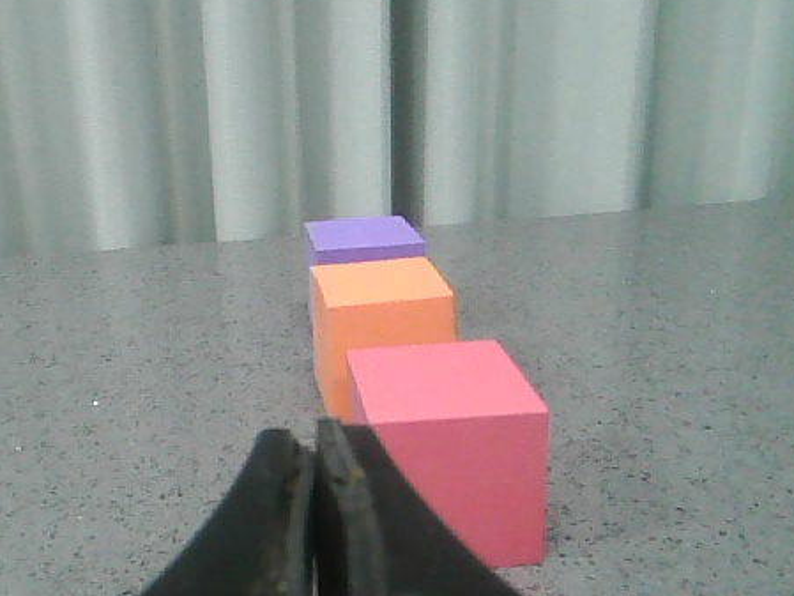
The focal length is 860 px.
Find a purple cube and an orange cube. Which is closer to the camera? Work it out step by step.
Purple cube: pixel (386, 237), depth ≈ 48.1 cm
Orange cube: pixel (386, 301), depth ≈ 38.3 cm
Compare the depths: 38.3 < 48.1
Closer to the camera: orange cube
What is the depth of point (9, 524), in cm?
33.9
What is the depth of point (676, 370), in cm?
44.5
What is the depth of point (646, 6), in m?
0.68
